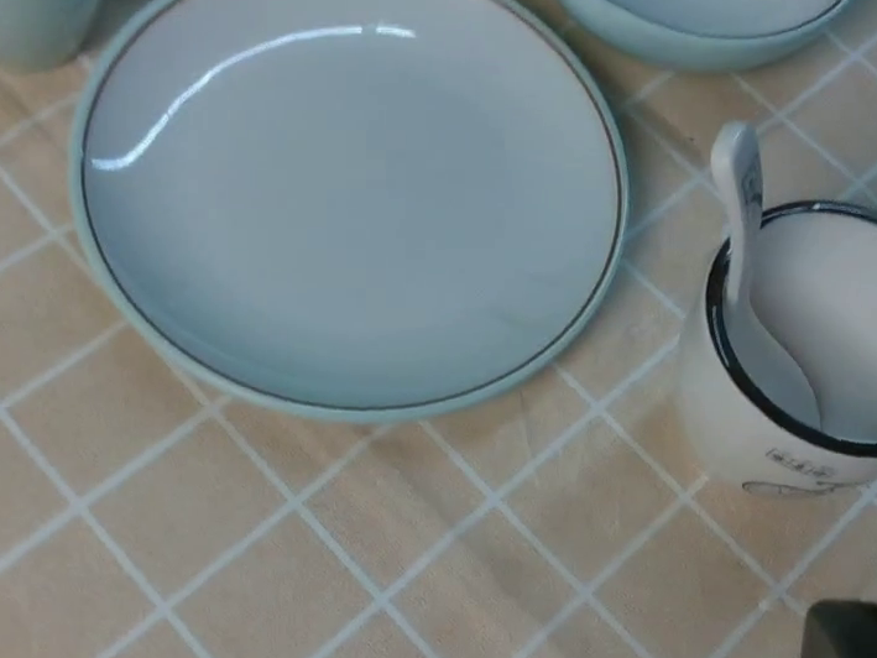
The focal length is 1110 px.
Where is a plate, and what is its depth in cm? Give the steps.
Location: (351, 196)
Endpoints: (71, 185), (626, 185)
Size in the image = 626 − 71 = 555 px
Physical size ≈ 17.9 cm
Depth = focal length × physical size ÷ size in the image = 1110 × 17.9 ÷ 555 = 35.8 cm
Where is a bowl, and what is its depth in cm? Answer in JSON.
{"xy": [709, 1], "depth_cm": 44.6}
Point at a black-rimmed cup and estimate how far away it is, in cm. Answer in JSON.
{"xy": [857, 294], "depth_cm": 33.2}
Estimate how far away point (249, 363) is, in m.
0.336
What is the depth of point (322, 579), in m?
0.327
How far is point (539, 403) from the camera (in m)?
0.361
